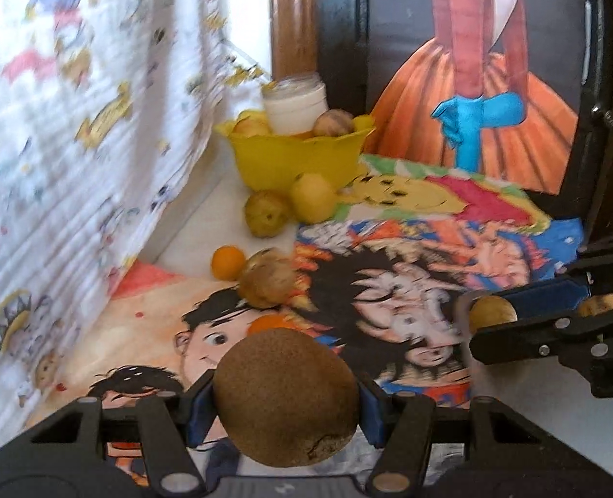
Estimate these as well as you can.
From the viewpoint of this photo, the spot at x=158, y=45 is 11.4 inches away.
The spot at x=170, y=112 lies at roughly 12.4 inches from the camera.
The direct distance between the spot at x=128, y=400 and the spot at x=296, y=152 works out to 12.3 inches.
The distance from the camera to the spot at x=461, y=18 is 25.2 inches.
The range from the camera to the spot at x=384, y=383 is 9.0 inches.
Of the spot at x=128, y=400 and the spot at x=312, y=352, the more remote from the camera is the spot at x=128, y=400.
